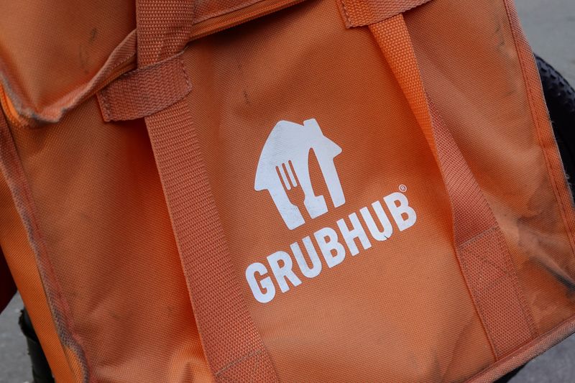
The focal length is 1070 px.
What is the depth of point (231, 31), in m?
0.858
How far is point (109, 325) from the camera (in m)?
0.812
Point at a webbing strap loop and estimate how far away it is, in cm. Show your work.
Pixel: (464, 207)
Opposite edges: (389, 20), (519, 345)
Size in the image = √((519 − 389)² + (345 − 20)²) = 350 px
Actual size ≈ 30.0 cm
Distance from the camera = focal length × actual size / size in the image = 1070 × 30.0 / 350 = 91.7 cm
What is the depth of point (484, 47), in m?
0.939
